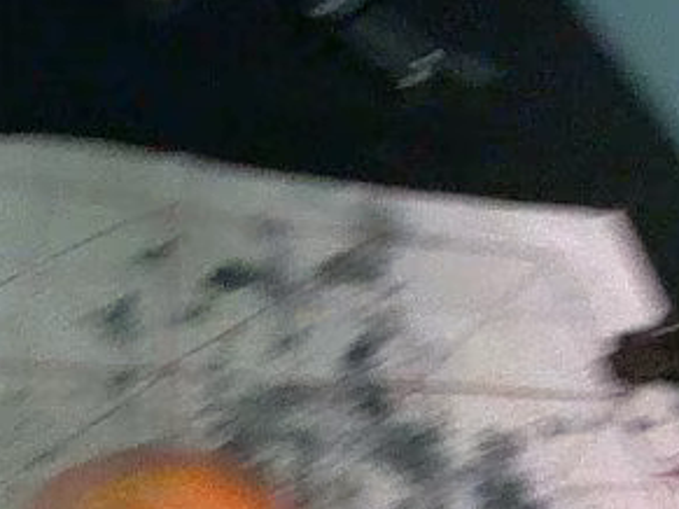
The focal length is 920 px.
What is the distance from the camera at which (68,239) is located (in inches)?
15.77

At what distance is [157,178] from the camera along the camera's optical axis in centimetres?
44.6

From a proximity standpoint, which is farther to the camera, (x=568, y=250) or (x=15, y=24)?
(x=15, y=24)

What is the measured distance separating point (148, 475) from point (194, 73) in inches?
11.11

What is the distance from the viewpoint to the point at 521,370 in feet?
1.318

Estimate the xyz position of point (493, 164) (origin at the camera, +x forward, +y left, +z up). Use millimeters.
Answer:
(533, -90, 52)

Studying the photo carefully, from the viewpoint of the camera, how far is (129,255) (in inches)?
15.82

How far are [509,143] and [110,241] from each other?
25.8 centimetres

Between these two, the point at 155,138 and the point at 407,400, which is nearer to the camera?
the point at 407,400

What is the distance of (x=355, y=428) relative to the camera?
35.5 centimetres

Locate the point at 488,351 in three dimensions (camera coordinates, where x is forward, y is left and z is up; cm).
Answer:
(40.7, -6.7, -4.3)

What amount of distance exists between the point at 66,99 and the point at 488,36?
0.321 metres

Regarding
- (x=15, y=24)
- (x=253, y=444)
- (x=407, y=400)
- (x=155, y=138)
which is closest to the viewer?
(x=253, y=444)

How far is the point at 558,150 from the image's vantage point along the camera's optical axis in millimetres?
565

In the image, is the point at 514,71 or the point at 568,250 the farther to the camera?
the point at 514,71

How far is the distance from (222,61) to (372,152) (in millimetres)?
104

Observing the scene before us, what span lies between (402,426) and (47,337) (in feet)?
0.449

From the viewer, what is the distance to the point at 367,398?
0.369 m

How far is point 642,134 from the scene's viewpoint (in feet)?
2.022

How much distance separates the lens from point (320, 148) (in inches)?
19.74

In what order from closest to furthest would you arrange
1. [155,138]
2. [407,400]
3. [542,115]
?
[407,400] → [155,138] → [542,115]

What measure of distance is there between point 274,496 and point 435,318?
0.419 feet

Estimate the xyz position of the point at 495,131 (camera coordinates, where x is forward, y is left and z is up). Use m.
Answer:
(0.564, -0.096, 0.075)
